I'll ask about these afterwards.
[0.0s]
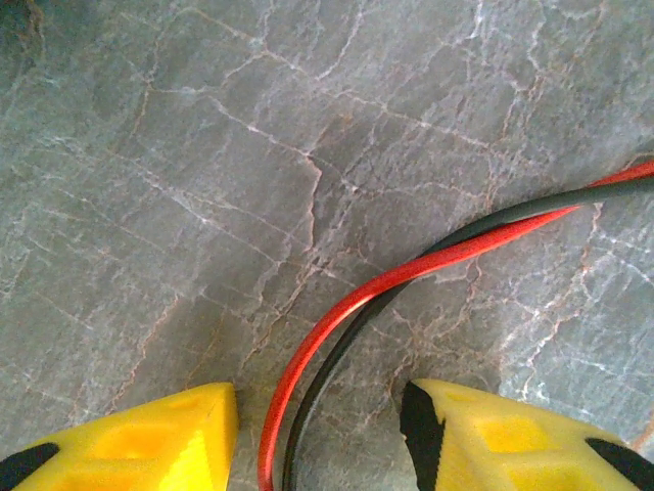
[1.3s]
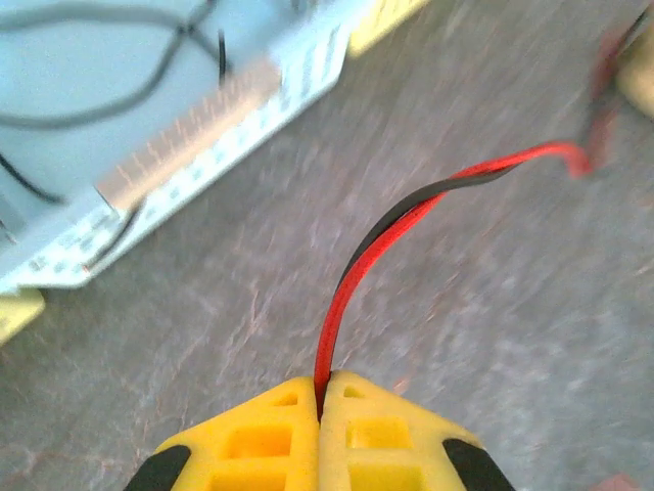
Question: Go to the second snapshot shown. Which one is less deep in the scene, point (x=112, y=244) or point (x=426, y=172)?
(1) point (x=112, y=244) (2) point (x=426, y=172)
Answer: 1

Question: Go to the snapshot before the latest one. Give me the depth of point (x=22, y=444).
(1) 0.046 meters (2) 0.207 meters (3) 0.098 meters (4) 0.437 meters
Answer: 3

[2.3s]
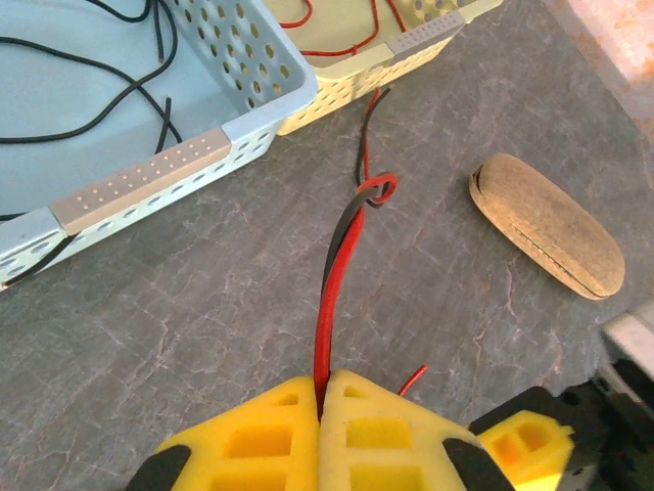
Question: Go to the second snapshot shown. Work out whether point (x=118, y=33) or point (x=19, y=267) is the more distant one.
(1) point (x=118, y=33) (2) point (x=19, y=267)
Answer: 1

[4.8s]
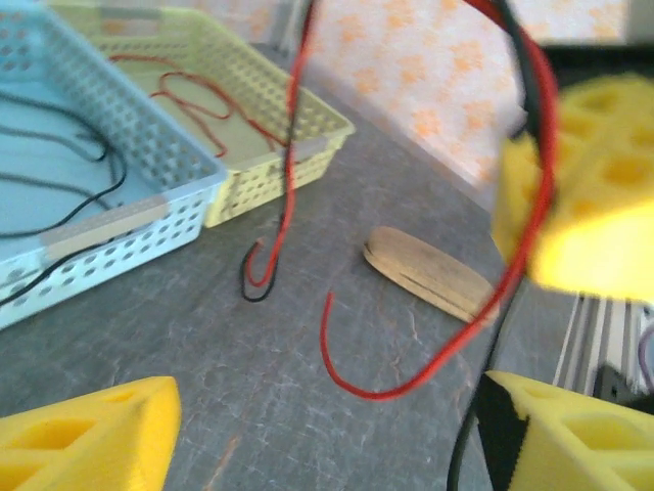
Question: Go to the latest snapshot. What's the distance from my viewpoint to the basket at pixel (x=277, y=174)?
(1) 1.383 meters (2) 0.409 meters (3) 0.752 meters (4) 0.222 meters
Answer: 2

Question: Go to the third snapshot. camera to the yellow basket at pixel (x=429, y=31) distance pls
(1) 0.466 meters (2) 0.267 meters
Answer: 2

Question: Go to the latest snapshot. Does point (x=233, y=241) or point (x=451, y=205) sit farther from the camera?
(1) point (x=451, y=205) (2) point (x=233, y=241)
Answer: 1

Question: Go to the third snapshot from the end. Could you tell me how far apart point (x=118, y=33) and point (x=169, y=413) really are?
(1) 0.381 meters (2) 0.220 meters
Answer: 2

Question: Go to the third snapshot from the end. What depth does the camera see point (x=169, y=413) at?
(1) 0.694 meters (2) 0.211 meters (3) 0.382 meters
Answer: 2

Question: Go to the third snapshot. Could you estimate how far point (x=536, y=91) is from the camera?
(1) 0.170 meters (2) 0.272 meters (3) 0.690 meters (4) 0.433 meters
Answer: 4

